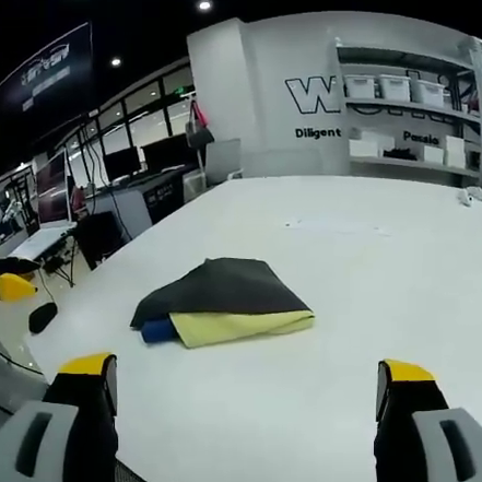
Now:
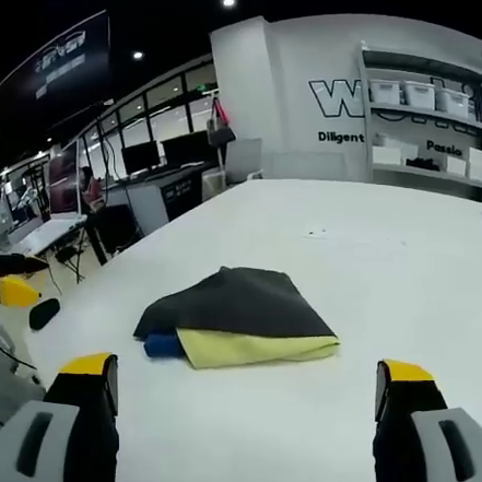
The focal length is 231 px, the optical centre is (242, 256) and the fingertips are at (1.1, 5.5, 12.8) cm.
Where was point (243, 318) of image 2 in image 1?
[228, 300]
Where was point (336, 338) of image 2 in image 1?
[311, 312]
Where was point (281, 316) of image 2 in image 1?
[261, 296]
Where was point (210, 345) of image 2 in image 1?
[200, 326]
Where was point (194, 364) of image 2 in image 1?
[186, 344]
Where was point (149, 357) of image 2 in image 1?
[145, 343]
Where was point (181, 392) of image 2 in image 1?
[177, 371]
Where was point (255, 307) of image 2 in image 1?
[237, 290]
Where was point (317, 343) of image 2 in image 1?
[294, 317]
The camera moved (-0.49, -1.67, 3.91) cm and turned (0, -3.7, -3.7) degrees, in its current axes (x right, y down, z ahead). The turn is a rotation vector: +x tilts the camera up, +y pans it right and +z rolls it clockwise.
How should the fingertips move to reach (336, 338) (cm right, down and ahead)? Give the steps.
Match in image 1: (311, 312)
Lens distortion: too large to triangulate
Depth ≈ 24.9 cm
Right of the camera ≈ 11.2 cm
Down from the camera ≈ 9.8 cm
From the fingertips = (right, down, depth) − fingertips = (11.2, 9.8, 24.9) − (1.1, 5.5, 12.8) = (10.1, 4.3, 12.1) cm
Is that point where the fingertips would close? no
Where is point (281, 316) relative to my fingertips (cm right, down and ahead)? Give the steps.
Match in image 1: (261, 296)
Lens distortion: too large to triangulate
Depth ≈ 27.7 cm
Right of the camera ≈ 4.8 cm
Down from the camera ≈ 7.4 cm
From the fingertips = (right, down, depth) − fingertips = (4.8, 7.4, 27.7) − (1.1, 5.5, 12.8) = (3.7, 1.9, 14.9) cm
Is that point where the fingertips would close? no
